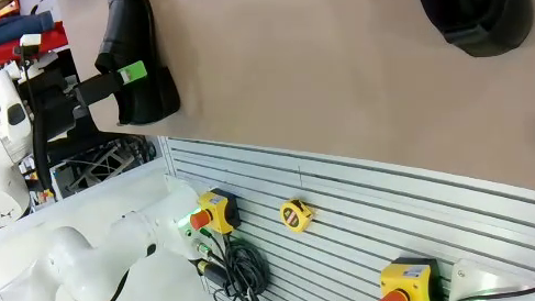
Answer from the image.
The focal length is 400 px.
A curtain drawn sideways across the camera's view hides the yellow tape measure sooner than the black shoe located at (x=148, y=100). Was it drawn from the right or left?
Right

If the yellow tape measure is tapped gently on its left side as the camera sees it, so it shifts a bit, are the black shoe and the yellow tape measure closer together or further apart afterwards?
Further apart

